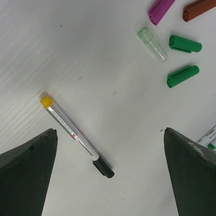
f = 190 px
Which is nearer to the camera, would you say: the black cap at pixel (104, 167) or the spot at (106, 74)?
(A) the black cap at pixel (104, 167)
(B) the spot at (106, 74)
B

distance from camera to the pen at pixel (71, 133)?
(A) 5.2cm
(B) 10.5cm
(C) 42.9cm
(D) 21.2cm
D

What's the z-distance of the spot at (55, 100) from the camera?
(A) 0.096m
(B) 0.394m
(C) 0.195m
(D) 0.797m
C

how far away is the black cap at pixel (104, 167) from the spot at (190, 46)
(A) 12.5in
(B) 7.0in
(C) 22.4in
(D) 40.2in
B

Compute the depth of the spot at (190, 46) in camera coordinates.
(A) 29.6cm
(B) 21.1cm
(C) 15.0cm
B

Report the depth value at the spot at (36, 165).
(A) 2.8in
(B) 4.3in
B

